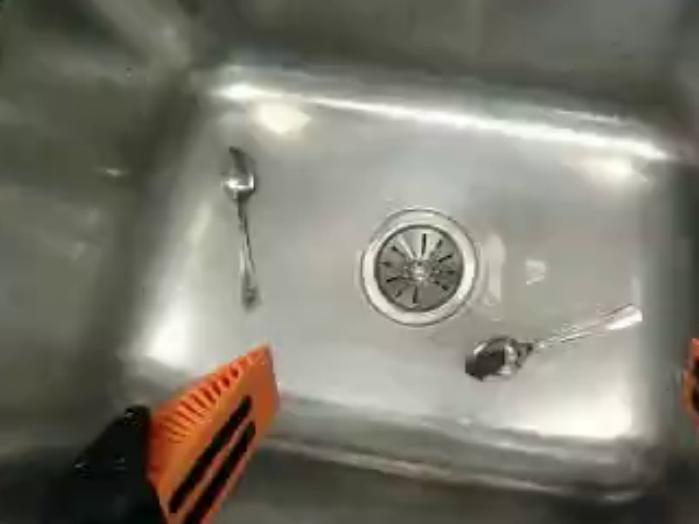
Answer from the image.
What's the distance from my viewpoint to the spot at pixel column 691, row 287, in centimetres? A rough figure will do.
roughly 42 cm
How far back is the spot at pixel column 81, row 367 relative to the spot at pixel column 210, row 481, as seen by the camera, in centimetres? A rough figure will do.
roughly 35 cm
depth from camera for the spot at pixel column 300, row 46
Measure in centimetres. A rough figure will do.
roughly 51 cm
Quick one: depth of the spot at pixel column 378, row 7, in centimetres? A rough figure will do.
roughly 43 cm
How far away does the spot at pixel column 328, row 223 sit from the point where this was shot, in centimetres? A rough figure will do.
roughly 54 cm
